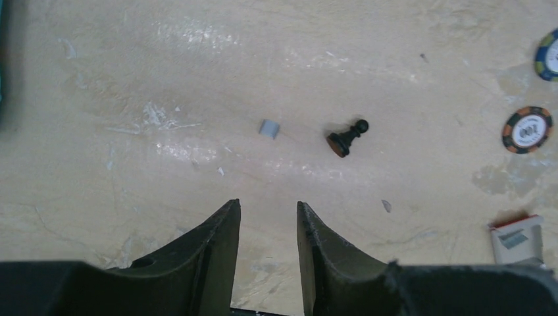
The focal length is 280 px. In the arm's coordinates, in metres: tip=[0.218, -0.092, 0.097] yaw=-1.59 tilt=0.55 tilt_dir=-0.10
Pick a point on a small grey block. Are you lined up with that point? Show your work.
Small grey block: at (270, 126)
Going straight down, the gripper lands at: (267, 160)
Error right in the picture ≈ 0.001 m
Error up in the picture ≈ 0.027 m
Picture right, in the arm's axes = (cos(yaw), sin(yaw)) = (cos(-1.59), sin(-1.59)) = (-0.019, -1.000)
Picture up, in the arm's axes = (-sin(yaw), cos(yaw)) = (1.000, -0.019)
Move = error right × picture right + error up × picture up = 0.001 × (-0.019, -1.000) + 0.027 × (1.000, -0.019) = (0.027, -0.002) m
Goal = tip + move = (0.218, -0.092) + (0.027, -0.002) = (0.245, -0.094) m
Length of the move = √(0.027² + (-0.002)²) = 0.027 m
Lined up (within 0.02 m)? 0.027 ≥ 0.02, so no
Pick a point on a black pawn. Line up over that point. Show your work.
Black pawn: at (339, 141)
Going straight down, the gripper lands at: (267, 160)
Error right in the picture ≈ 0.054 m
Error up in the picture ≈ 0.019 m
Picture right, in the arm's axes = (cos(yaw), sin(yaw)) = (cos(-1.59), sin(-1.59)) = (-0.019, -1.000)
Picture up, in the arm's axes = (-sin(yaw), cos(yaw)) = (1.000, -0.019)
Move = error right × picture right + error up × picture up = 0.054 × (-0.019, -1.000) + 0.019 × (1.000, -0.019) = (0.018, -0.054) m
Goal = tip + move = (0.218, -0.092) + (0.018, -0.054) = (0.236, -0.146) m
Length of the move = √(0.018² + (-0.054)²) = 0.057 m
Lined up to begin with (within 0.02 m)? 0.057 ≥ 0.02, so no
